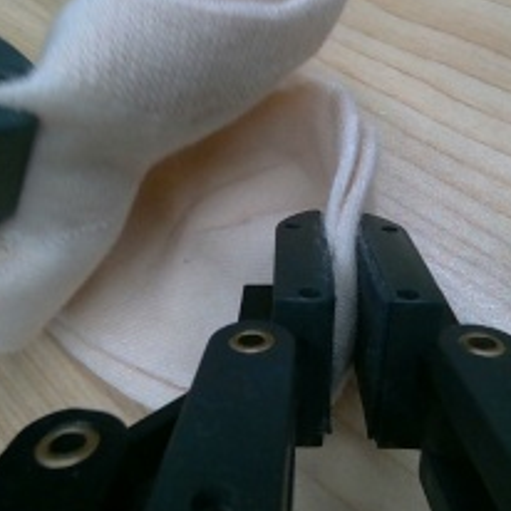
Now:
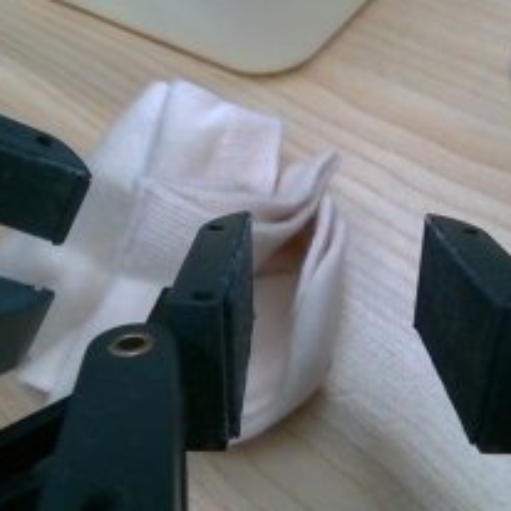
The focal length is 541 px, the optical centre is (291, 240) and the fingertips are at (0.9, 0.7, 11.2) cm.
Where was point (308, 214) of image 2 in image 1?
[332, 137]
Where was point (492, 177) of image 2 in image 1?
out of view
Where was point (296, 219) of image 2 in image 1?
[319, 141]
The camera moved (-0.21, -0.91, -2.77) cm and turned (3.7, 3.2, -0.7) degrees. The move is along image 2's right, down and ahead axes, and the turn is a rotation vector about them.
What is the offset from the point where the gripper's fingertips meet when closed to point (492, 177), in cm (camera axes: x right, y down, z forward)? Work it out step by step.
Match in image 1: out of view, so can't triangulate
Depth ~ 17.2 cm
Right of the camera = (x - centre x) * depth / focal length = (492 - 291) * 17.2 / 541 = 6.4 cm
Down from the camera = (y - centre y) * depth / focal length = (177 - 240) * 17.2 / 541 = -2.0 cm
From the fingertips = (right, down, depth) - fingertips = (6.4, -2.0, 17.2) - (0.9, 0.7, 11.2) = (5.5, -2.7, 6.0) cm
Between the fingers? no
